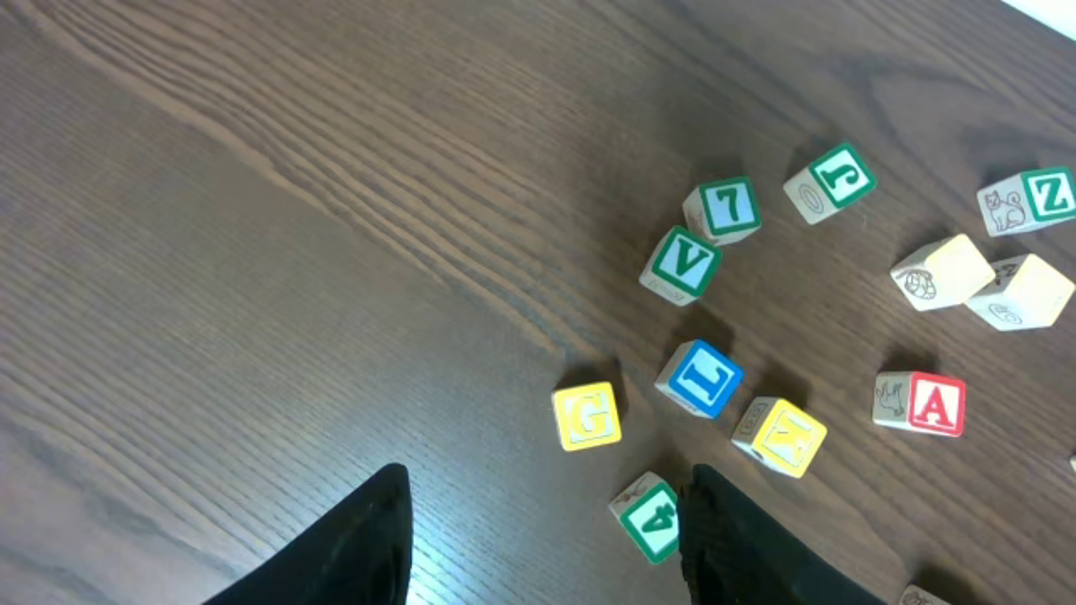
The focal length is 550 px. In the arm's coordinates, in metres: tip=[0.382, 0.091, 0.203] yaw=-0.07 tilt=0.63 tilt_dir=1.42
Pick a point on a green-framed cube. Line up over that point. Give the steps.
Green-framed cube: at (723, 215)
Where the gripper would land: (517, 430)
Gap right in the image ≈ 0.108 m
Gap up in the image ≈ 0.115 m
Image right, in the arm's axes = (cos(yaw), sin(yaw)) = (cos(-0.07), sin(-0.07)) = (0.998, -0.070)
Image up, in the arm's axes = (-sin(yaw), cos(yaw)) = (0.070, 0.998)
Move = gap right · image right + gap up · image up = 0.108 · (0.998, -0.070) + 0.115 · (0.070, 0.998) = (0.116, 0.107) m
Goal = tip + move = (0.382, 0.091) + (0.116, 0.107) = (0.498, 0.198) m
Length of the move = √(0.116² + 0.107²) = 0.158 m
Lined up before moving (within 0.02 m)? 0.158 ≥ 0.02, so no
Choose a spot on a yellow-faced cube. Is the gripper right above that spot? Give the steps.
Yellow-faced cube: at (584, 404)
Where the gripper would land: (517, 430)
Gap right in the image ≈ 0.033 m
Gap up in the image ≈ 0.015 m
Image right, in the arm's axes = (cos(yaw), sin(yaw)) = (cos(-0.07), sin(-0.07)) = (0.998, -0.070)
Image up, in the arm's axes = (-sin(yaw), cos(yaw)) = (0.070, 0.998)
Move = gap right · image right + gap up · image up = 0.033 · (0.998, -0.070) + 0.015 · (0.070, 0.998) = (0.034, 0.013) m
Goal = tip + move = (0.382, 0.091) + (0.034, 0.013) = (0.416, 0.104) m
Length of the move = √(0.034² + 0.013²) = 0.036 m
Lined up (within 0.02 m)? 0.036 ≥ 0.02, so no
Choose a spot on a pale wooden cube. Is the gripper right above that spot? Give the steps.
Pale wooden cube: at (947, 271)
Where the gripper would land: (517, 430)
Gap right in the image ≈ 0.231 m
Gap up in the image ≈ 0.086 m
Image right, in the arm's axes = (cos(yaw), sin(yaw)) = (cos(-0.07), sin(-0.07)) = (0.998, -0.070)
Image up, in the arm's axes = (-sin(yaw), cos(yaw)) = (0.070, 0.998)
Move = gap right · image right + gap up · image up = 0.231 · (0.998, -0.070) + 0.086 · (0.070, 0.998) = (0.237, 0.070) m
Goal = tip + move = (0.382, 0.091) + (0.237, 0.070) = (0.619, 0.161) m
Length of the move = √(0.237² + 0.070²) = 0.247 m
Lined up (within 0.02 m)? 0.247 ≥ 0.02, so no
